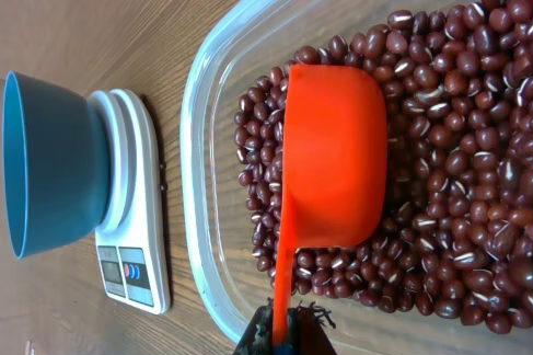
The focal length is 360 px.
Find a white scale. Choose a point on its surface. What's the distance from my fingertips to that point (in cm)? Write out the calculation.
Where the fingertips would meet: pixel (293, 326), depth ≈ 9.5 cm
White scale: pixel (130, 228), depth ≈ 33.2 cm
Forward = object depth − fingertip depth = 33.2 − 9.5 = 23.7 cm
Right of the fingertips ≈ -15.3 cm
Down from the fingertips ≈ -0.4 cm
Total distance = √(forward² + right² + down²) = √(23.7² + (-15.3)² + (-0.4)²) = 28.2 cm
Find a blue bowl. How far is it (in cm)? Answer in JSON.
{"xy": [55, 141], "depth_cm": 27.5}
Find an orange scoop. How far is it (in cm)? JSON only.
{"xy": [335, 135], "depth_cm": 9.9}
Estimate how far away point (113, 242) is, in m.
0.372
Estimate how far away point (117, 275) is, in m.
0.376
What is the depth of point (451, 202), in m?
0.111
